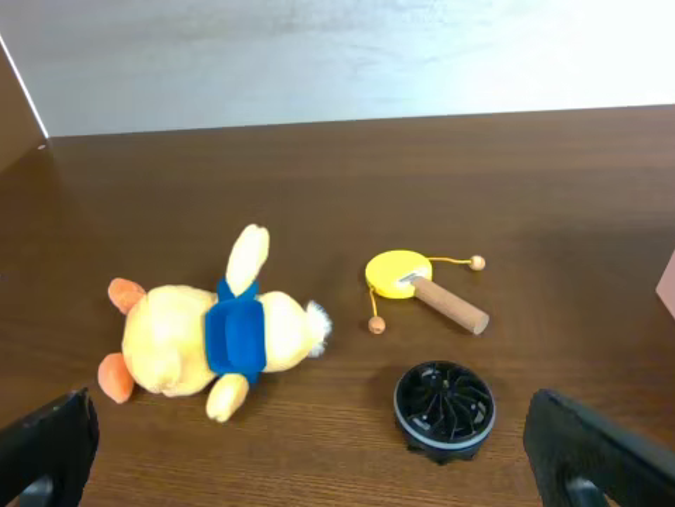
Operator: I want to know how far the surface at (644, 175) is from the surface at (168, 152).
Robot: 21.2 in
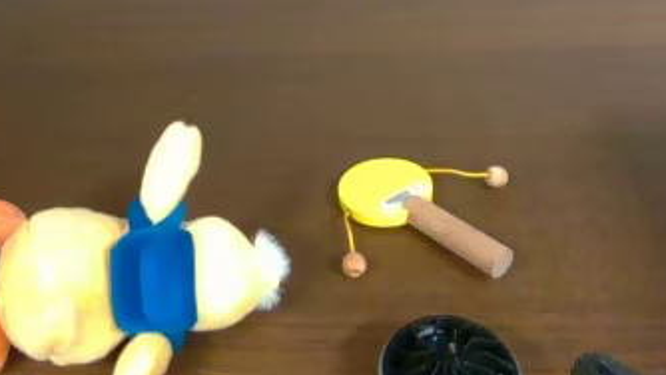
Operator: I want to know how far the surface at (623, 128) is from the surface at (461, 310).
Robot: 6.8 in
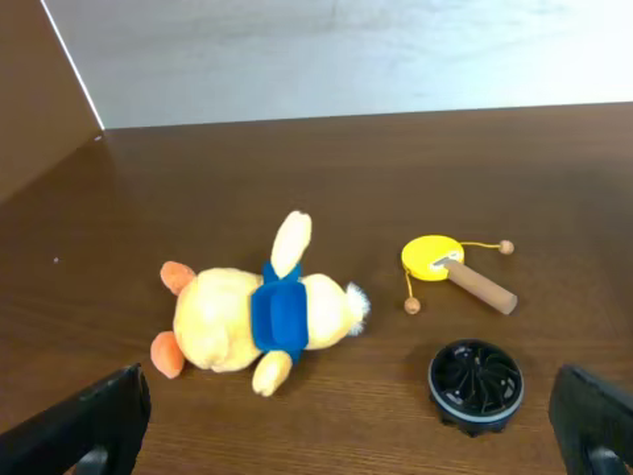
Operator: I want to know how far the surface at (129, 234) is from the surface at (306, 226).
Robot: 10.1 in
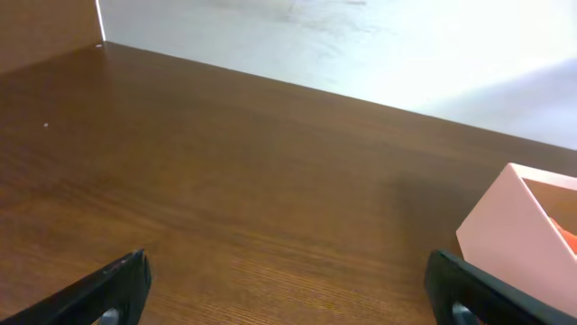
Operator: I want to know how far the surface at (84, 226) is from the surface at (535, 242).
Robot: 15.1 in
